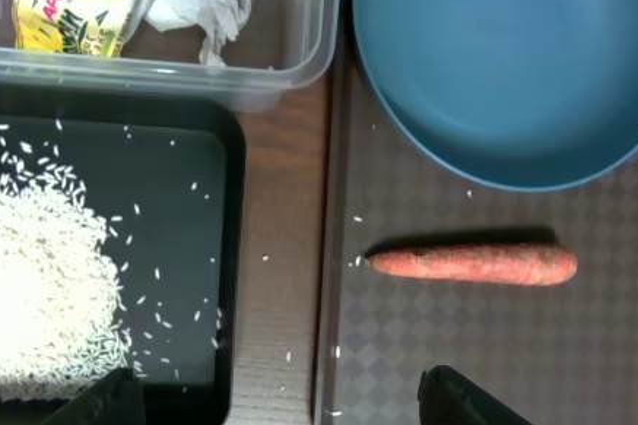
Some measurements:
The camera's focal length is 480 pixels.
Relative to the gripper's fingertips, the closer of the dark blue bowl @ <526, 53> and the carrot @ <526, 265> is the carrot.
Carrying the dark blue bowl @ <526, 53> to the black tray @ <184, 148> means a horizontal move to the left in the frame.
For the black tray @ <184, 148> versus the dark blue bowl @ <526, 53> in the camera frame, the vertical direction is down.
